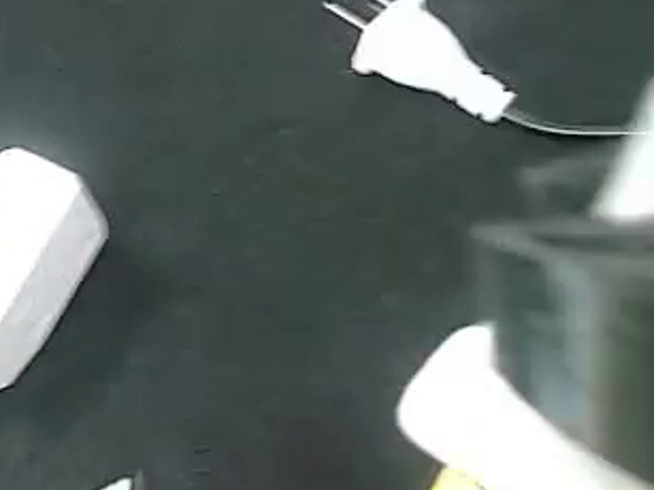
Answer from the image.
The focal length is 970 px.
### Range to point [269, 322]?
Depth: 23.7 centimetres.

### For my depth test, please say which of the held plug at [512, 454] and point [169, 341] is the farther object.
My answer is point [169, 341].

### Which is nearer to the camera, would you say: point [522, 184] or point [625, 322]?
Looks like point [625, 322].

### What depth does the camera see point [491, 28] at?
About 29.3 centimetres from the camera.

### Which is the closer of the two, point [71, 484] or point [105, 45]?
Point [71, 484] sits closer.

